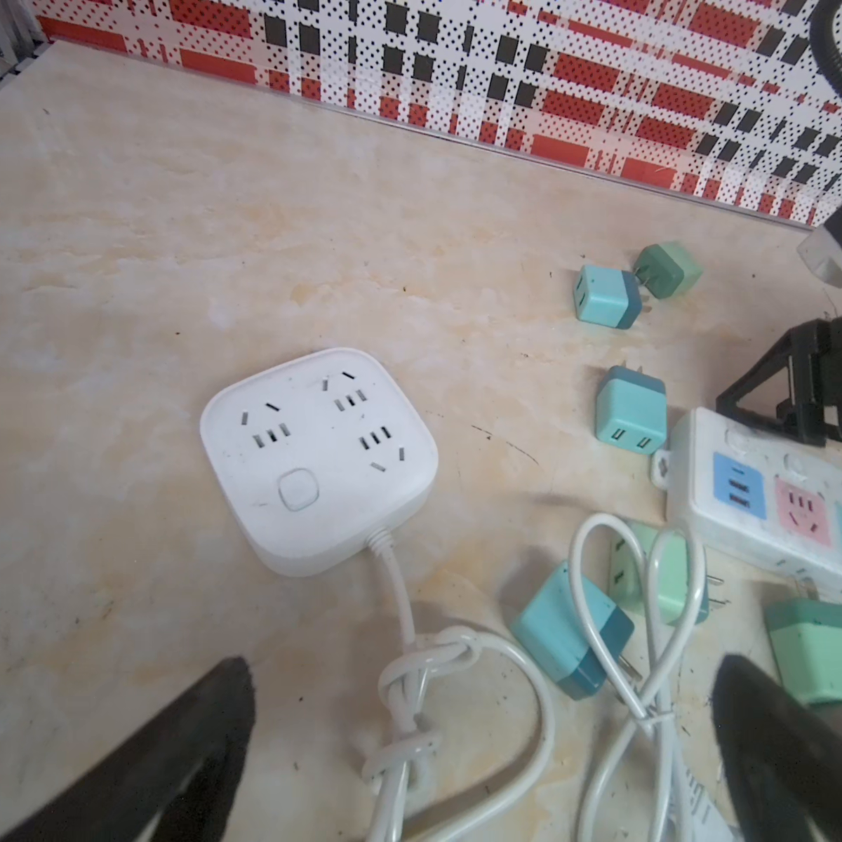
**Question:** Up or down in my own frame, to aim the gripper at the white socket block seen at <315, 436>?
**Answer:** down

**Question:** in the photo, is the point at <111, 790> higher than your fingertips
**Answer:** no

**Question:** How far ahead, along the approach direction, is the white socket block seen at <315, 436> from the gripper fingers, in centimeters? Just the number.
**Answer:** 14.5

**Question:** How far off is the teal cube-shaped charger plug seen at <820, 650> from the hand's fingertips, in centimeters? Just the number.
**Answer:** 23.2

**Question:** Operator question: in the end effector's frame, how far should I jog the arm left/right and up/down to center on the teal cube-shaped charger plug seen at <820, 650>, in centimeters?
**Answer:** right: 17.2 / down: 11.9

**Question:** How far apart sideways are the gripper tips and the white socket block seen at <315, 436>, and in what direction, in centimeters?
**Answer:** left: 8.0

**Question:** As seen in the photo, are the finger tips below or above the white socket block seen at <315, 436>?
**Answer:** below

